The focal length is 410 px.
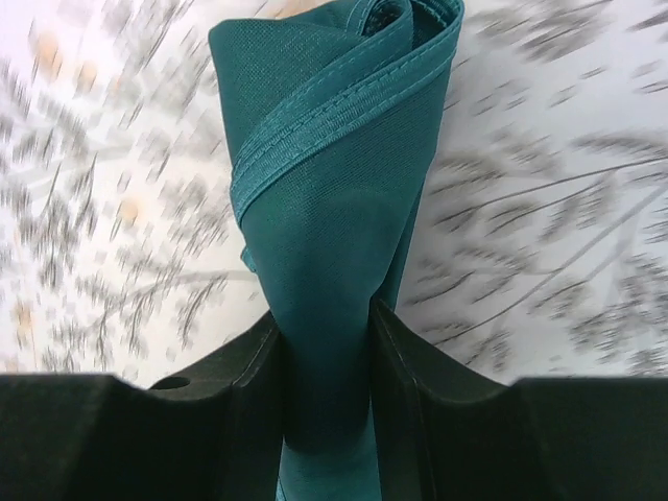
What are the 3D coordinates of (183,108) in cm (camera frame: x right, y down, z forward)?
(-5.6, -5.4, 15.1)

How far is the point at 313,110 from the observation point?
0.307 feet

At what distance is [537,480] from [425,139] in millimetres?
88

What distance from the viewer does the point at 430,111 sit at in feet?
0.34

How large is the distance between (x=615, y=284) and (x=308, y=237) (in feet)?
0.33

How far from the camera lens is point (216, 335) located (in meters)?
0.18

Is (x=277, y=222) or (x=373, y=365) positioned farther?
(x=373, y=365)

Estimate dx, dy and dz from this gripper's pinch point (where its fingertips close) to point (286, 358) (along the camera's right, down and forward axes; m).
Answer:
(-0.012, 0.010, -0.032)

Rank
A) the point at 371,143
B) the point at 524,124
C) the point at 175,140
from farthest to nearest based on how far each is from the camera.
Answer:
1. the point at 175,140
2. the point at 524,124
3. the point at 371,143

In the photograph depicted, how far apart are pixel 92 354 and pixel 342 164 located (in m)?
0.18

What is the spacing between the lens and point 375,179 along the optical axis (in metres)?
0.10

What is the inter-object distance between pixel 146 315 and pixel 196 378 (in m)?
0.12

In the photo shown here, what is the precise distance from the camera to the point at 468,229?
13.6 cm

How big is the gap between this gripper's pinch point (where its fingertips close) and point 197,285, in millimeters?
61

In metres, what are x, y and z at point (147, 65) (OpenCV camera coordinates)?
(-0.069, -0.070, 0.150)

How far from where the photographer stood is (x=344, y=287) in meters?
0.11

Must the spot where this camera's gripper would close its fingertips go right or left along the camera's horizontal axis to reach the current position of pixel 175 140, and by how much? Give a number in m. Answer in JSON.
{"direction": "left", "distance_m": 0.059}

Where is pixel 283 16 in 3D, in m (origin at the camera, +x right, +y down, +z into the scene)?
(-0.017, -0.077, 0.132)

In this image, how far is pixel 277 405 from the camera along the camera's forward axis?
0.355 feet

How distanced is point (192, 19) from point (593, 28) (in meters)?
0.12

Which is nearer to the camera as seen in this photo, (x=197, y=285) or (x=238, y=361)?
(x=238, y=361)

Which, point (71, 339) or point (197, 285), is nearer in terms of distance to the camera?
point (197, 285)

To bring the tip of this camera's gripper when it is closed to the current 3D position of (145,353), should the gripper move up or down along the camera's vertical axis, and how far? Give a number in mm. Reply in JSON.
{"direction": "down", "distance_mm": 27}

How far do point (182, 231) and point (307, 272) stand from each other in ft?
0.28

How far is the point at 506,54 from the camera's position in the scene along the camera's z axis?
0.12 metres

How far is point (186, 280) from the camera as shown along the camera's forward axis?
0.570 feet

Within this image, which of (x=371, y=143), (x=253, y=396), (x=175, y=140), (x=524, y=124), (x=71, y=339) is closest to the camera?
(x=253, y=396)
